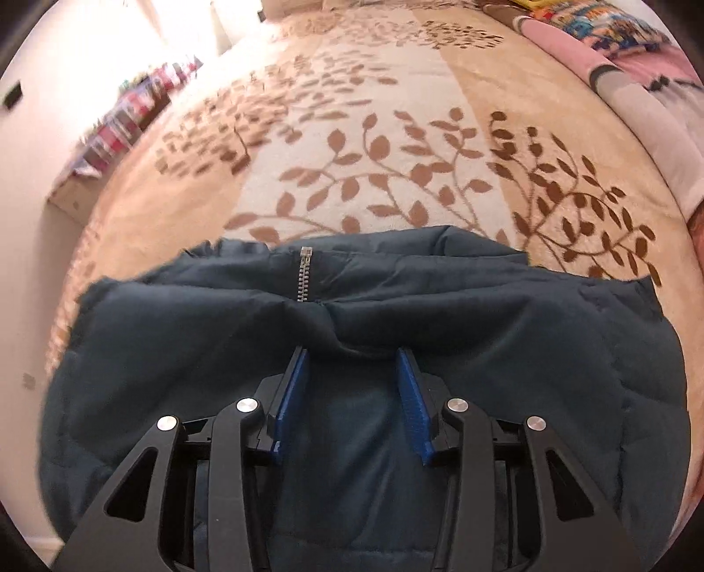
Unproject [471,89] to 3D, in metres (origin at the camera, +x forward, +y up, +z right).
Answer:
(0.265, 0.267, 0.163)

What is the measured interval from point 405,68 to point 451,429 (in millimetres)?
455

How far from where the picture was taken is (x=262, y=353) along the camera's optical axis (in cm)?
12.2

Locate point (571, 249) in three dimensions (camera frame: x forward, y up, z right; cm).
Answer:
(16.5, 3.3, 17.9)

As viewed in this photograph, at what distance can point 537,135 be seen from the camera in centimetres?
21.8

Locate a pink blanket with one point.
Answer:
[638,101]

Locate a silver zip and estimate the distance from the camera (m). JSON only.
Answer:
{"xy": [304, 277], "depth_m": 0.139}

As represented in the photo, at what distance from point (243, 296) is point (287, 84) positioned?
413mm

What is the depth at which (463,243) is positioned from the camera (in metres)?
0.144

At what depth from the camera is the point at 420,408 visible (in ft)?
0.260

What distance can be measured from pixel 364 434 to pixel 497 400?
0.062m

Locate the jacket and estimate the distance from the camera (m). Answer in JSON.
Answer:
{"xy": [484, 352], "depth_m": 0.110}

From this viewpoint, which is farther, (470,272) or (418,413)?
(470,272)

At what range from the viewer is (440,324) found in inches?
4.44

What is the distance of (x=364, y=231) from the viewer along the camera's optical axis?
0.661ft

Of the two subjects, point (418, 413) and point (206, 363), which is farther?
point (206, 363)

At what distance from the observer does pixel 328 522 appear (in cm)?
8.5

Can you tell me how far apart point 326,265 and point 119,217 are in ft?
1.313

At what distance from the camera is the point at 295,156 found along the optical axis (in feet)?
0.831

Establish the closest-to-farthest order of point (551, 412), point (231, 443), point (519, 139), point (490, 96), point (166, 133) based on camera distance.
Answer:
point (231, 443), point (551, 412), point (519, 139), point (490, 96), point (166, 133)
